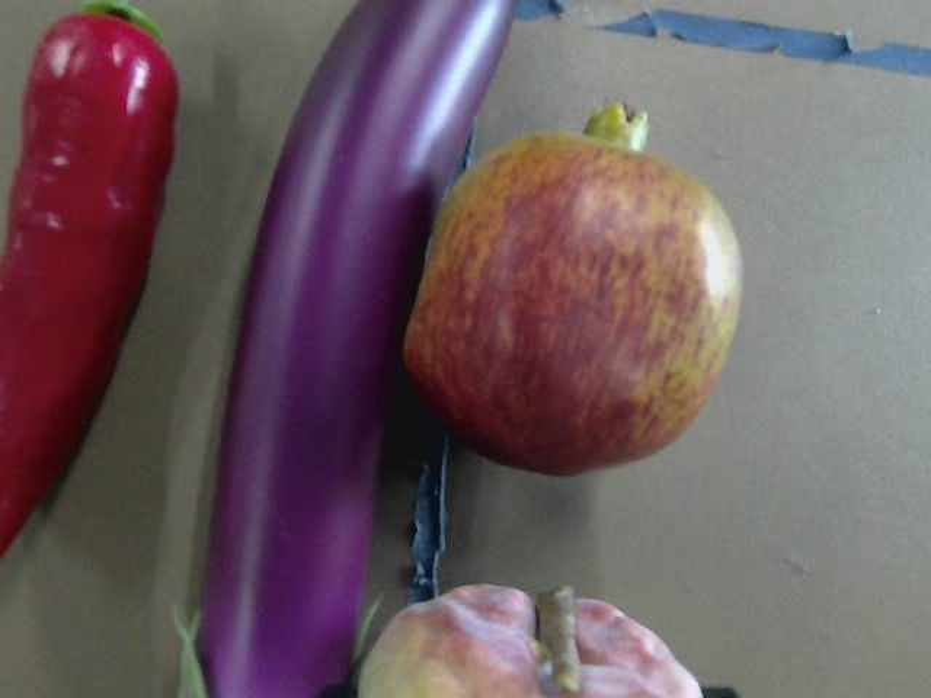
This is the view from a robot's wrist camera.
Input: Before the grasp: does the pomegranate fit within a 3 cm grip aperture? (Y/N)
Output: N
Input: I want to know how far the peach is from the camera. A rough figure will do.
Output: ~13 cm
Input: what depth is the pomegranate at
A rough figure will do.
Output: ~12 cm
